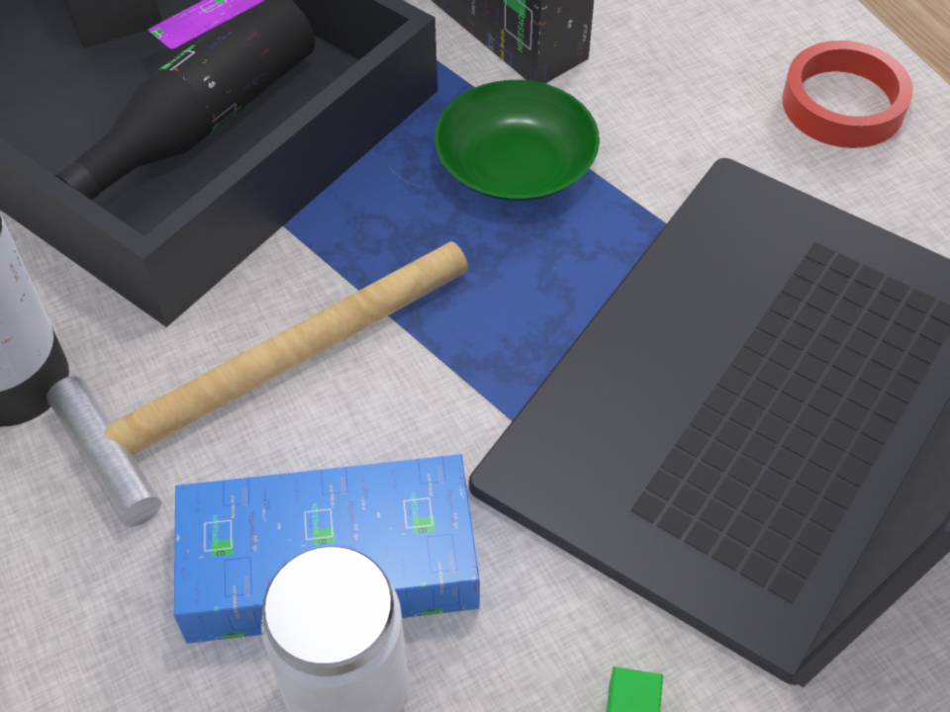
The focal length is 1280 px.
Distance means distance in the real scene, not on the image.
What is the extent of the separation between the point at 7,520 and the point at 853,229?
61.4cm

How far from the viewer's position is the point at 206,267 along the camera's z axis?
0.89 metres

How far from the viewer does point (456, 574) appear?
739mm

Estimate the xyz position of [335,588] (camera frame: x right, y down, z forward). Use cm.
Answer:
(-7.1, 11.9, 65.4)

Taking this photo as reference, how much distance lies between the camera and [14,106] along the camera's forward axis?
101.4cm

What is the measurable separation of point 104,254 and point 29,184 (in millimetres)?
71

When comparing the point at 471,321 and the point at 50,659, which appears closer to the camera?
the point at 50,659

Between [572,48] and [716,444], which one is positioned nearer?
[716,444]

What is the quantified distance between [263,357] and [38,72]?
1.205 feet

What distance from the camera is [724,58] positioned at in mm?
1050

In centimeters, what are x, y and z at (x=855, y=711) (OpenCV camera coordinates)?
(21.8, 20.4, 73.4)

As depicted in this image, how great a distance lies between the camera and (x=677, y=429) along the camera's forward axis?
82.9cm

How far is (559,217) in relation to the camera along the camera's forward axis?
950 mm

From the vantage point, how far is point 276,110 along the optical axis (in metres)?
1.01

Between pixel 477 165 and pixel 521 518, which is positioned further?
pixel 477 165

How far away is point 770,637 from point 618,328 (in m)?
0.24

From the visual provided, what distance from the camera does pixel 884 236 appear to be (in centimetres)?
92.4
